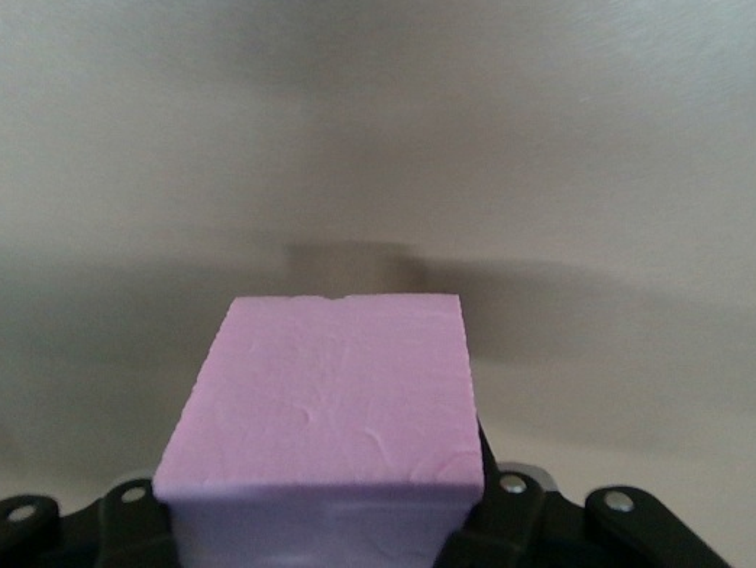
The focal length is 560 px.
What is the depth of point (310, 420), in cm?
11.6
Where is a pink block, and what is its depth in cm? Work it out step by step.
Location: (323, 448)
Edges: (174, 431), (477, 431)
Size in pixels = 477 - 174 = 303 px
Actual size: about 6.2 cm
Distance from the camera = focal length * actual size / size in pixels = 560 * 6.2 / 303 = 11.5 cm
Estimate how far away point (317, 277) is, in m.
0.206
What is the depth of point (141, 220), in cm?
21.0
